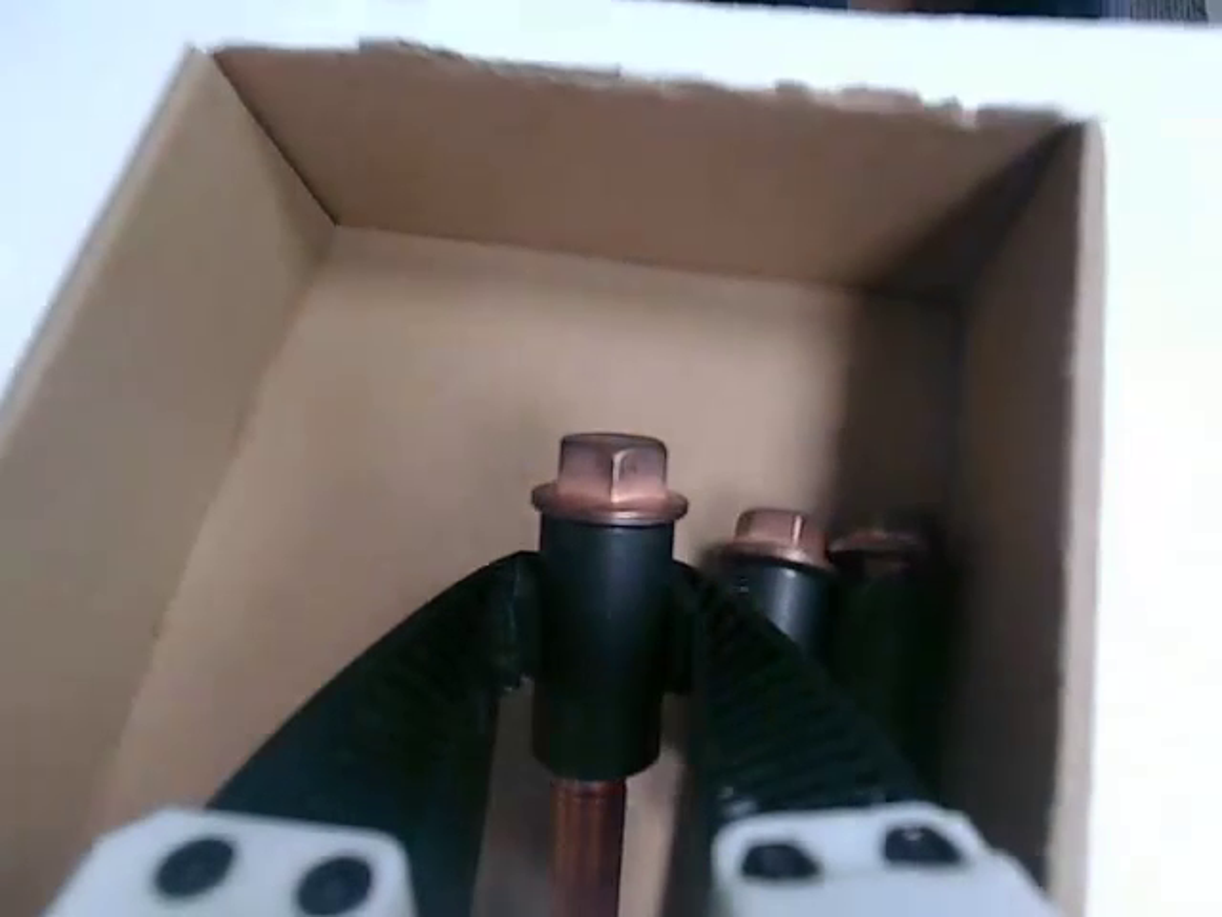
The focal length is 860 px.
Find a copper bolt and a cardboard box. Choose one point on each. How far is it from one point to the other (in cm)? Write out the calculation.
Copper bolt: at (608, 482), depth ≈ 12.7 cm
Cardboard box: at (375, 268), depth ≈ 21.4 cm
Difference in the image plane ≈ 7.8 cm
Depth difference = 21.4 - 12.7 = 8.7 cm
Straight-line distance = √(difference in the image plane² + depth difference²) = √(7.8² + 8.7²) = 11.7 cm
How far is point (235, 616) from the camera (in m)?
0.184
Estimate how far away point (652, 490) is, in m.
0.129
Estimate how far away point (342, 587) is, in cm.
18.3
